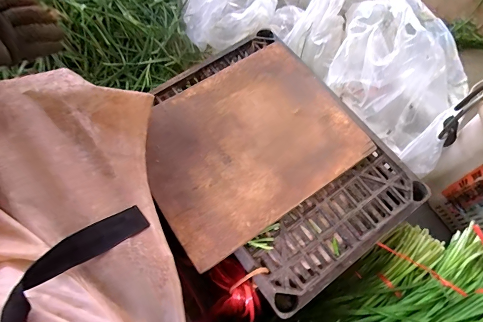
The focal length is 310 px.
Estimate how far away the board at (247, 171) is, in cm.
54.1
